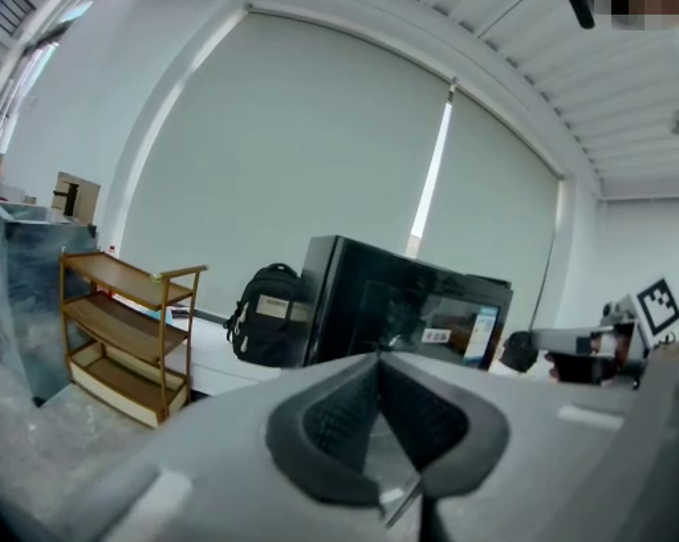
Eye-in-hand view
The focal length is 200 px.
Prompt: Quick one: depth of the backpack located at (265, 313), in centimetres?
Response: About 89.3 cm

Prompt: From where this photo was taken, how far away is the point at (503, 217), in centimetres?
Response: About 127.9 cm

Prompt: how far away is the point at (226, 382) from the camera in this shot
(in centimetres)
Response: About 93.0 cm

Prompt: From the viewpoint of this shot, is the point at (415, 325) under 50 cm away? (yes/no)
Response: Yes

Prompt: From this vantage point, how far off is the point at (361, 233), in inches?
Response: About 45.1 in

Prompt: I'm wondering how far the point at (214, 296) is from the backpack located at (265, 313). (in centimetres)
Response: About 42.9 cm

